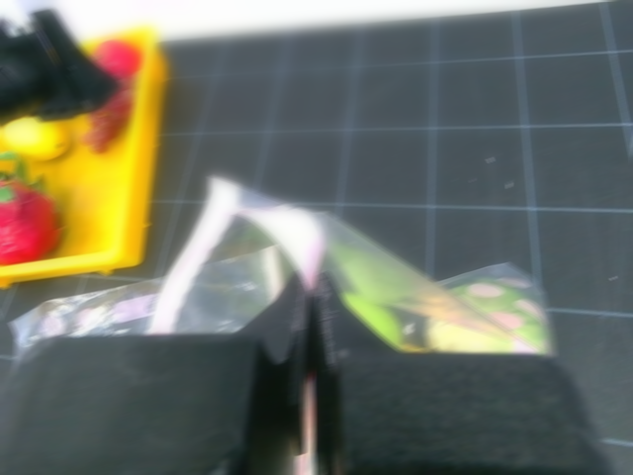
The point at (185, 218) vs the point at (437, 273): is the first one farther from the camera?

Yes.

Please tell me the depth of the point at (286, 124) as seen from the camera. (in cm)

52.1cm.

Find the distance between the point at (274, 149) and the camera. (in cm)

50.7cm.

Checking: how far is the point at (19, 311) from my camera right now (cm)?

48.7cm.

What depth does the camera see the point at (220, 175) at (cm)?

50.9cm.

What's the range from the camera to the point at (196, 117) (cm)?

55.8cm.

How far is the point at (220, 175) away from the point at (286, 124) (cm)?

11.0cm.

